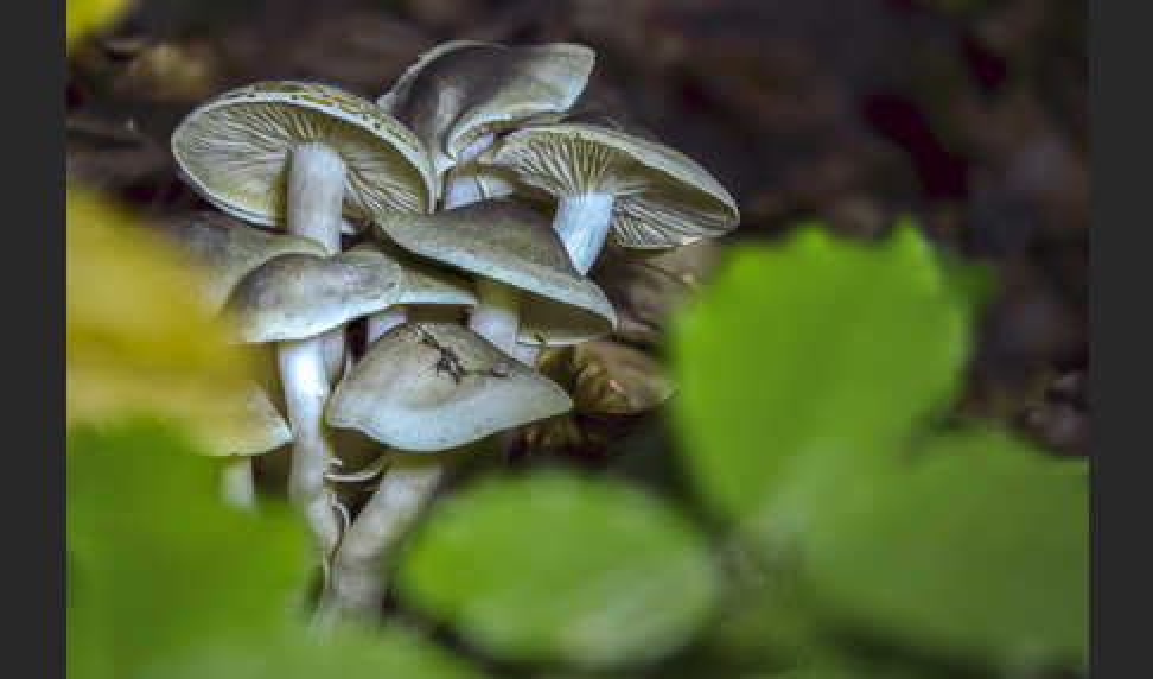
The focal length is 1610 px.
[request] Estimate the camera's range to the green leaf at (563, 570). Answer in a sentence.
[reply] The depth is 24.6 centimeters.
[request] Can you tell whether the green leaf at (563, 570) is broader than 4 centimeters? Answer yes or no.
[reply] no
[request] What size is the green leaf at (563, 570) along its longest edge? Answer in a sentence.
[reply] I'd say 4.8 centimeters.
